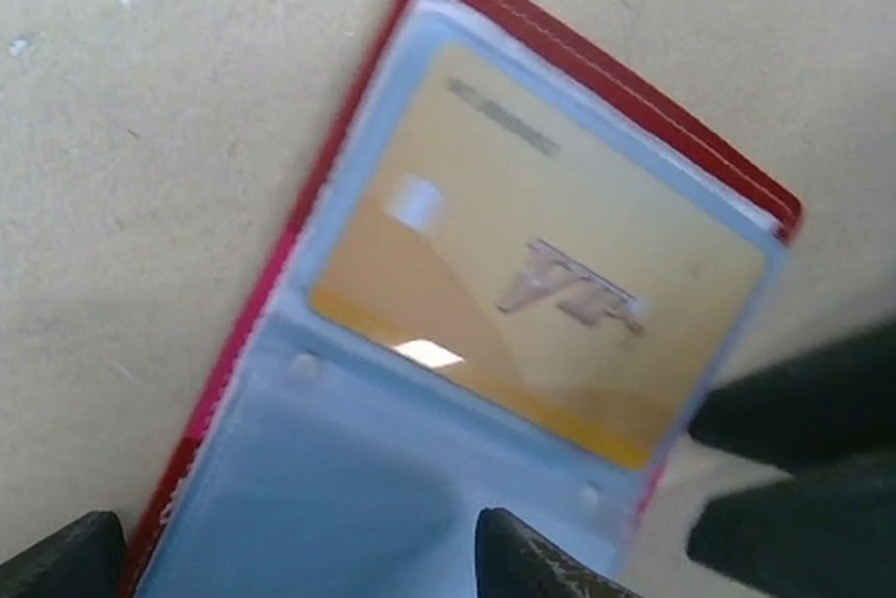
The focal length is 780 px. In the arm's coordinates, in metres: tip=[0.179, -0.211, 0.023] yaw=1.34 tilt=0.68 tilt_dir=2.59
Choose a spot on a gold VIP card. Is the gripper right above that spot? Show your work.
Gold VIP card: at (540, 291)
Going straight down, the gripper lands at: (289, 518)
Gap right in the picture ≈ 0.050 m
Gap up in the picture ≈ 0.044 m
Picture right, in the arm's axes = (cos(yaw), sin(yaw)) = (cos(1.34), sin(1.34)) = (0.229, 0.973)
Picture up, in the arm's axes = (-sin(yaw), cos(yaw)) = (-0.973, 0.229)
Move = gap right · picture right + gap up · picture up = 0.050 · (0.229, 0.973) + 0.044 · (-0.973, 0.229) = (-0.031, 0.059) m
Goal = tip + move = (0.179, -0.211) + (-0.031, 0.059) = (0.148, -0.152) m
Length of the move = √((-0.031)² + 0.059²) = 0.067 m
Lined up (within 0.02 m)? 0.067 ≥ 0.02, so no
